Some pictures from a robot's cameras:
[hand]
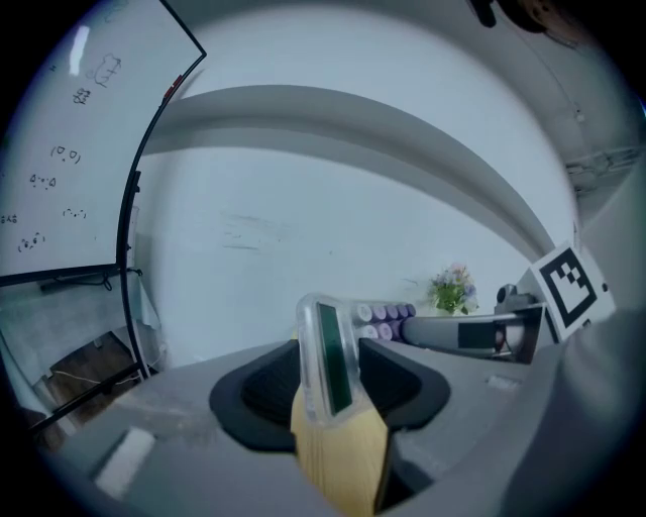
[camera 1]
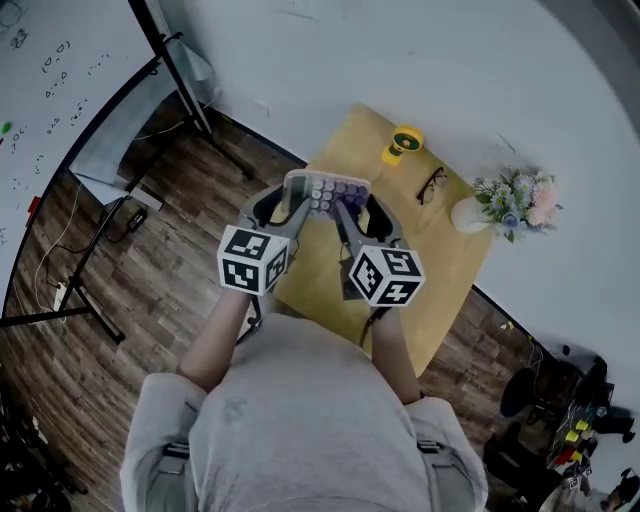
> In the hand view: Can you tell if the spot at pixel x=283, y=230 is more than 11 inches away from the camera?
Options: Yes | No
Yes
